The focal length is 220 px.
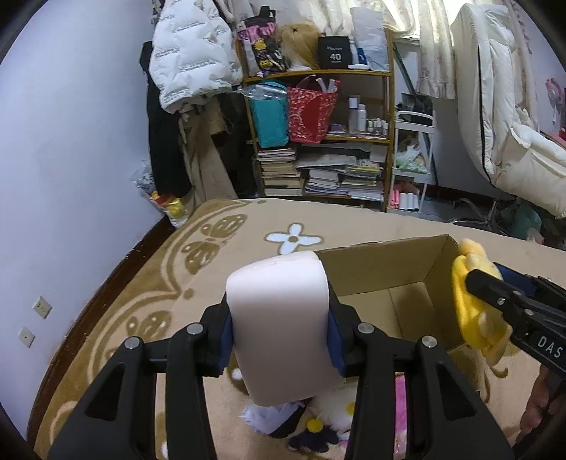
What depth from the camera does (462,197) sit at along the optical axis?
106.0 cm

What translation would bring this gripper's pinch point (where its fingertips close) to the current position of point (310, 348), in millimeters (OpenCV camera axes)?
(15, 23, -35)

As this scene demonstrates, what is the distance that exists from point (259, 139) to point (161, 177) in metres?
0.520

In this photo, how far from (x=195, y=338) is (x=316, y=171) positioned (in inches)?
42.80

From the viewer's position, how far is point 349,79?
0.886 metres

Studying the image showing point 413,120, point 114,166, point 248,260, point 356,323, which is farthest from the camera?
point 114,166

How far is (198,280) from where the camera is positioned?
0.373 m

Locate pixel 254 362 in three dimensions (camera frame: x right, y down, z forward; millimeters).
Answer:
(-13, 66, 95)

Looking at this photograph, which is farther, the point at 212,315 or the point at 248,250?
the point at 248,250

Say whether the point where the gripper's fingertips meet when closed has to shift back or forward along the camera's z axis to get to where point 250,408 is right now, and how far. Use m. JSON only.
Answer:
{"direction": "forward", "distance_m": 0.039}

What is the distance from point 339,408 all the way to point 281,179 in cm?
106.7

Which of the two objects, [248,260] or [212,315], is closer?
[212,315]

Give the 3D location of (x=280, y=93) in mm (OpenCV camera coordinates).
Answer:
(3, -605, 822)

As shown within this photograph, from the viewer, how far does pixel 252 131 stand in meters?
0.980

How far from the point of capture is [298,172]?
3.579 feet

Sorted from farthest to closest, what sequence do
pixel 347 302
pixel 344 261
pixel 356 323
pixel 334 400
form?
pixel 347 302, pixel 344 261, pixel 334 400, pixel 356 323

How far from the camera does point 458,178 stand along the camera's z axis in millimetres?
1023

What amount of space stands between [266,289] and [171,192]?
1.096m

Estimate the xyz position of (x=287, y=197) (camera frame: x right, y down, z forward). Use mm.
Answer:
(39, -189, 1206)

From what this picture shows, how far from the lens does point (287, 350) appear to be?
0.313 feet

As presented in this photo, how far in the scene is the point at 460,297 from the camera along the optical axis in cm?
12.0

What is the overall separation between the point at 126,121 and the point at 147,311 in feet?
3.423

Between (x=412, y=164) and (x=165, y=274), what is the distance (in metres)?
1.049

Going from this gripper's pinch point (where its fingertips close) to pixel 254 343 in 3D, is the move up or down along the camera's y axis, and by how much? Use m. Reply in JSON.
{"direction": "down", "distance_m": 0.019}

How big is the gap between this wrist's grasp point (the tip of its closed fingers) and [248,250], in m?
0.295

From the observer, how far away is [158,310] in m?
0.336
